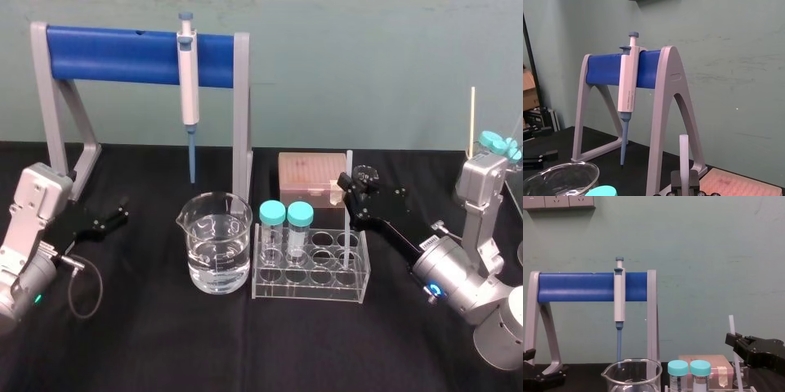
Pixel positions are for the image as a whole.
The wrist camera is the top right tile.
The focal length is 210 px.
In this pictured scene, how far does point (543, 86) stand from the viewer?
1.710 m

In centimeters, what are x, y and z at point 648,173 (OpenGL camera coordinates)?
(-0.8, -12.6, -34.9)

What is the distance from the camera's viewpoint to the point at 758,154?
0.663 meters

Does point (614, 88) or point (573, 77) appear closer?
point (614, 88)

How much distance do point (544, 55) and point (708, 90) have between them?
1325 millimetres

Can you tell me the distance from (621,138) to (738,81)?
411mm

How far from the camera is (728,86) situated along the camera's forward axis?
68.4cm

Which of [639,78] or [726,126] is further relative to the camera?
[726,126]

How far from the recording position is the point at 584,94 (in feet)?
1.759

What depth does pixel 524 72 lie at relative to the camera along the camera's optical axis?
165.6 centimetres

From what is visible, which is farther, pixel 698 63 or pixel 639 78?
pixel 698 63

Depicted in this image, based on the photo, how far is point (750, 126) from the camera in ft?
2.177

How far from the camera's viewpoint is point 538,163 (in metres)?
0.363

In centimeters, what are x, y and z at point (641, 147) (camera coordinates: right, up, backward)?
(-3.4, -14.3, -60.5)

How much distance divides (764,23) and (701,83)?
28.0 centimetres

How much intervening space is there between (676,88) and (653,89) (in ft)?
1.800

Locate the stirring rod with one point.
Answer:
(684, 162)

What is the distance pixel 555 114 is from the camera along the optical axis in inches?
63.56
